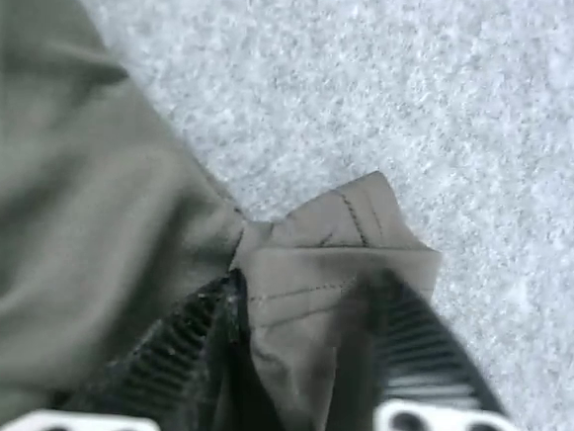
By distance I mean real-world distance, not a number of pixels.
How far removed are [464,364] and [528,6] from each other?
0.121m

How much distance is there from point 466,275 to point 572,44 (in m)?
0.087

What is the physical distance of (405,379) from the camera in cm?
8.5

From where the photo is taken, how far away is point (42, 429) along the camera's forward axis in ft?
0.237

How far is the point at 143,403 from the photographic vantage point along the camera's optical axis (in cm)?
8.3

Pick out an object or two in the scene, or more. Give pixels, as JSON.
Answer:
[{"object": "dark shirt", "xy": [71, 211]}]

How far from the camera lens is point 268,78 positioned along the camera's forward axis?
4.66 inches

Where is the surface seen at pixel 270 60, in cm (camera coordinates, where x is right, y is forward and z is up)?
(-0.4, 11.8, 4.0)

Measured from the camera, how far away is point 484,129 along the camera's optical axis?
150mm

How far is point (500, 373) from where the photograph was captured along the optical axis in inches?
6.86

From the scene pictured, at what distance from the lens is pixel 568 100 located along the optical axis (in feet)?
0.530

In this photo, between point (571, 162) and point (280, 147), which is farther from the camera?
point (571, 162)

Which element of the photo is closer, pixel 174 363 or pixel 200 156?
pixel 174 363

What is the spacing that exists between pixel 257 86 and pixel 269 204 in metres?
0.031

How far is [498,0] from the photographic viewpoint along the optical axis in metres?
0.143

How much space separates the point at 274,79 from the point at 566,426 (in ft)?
0.637

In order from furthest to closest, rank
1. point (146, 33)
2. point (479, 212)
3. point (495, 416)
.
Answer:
point (479, 212) > point (146, 33) > point (495, 416)

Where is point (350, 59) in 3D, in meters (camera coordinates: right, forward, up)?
(0.018, 0.127, 0.044)
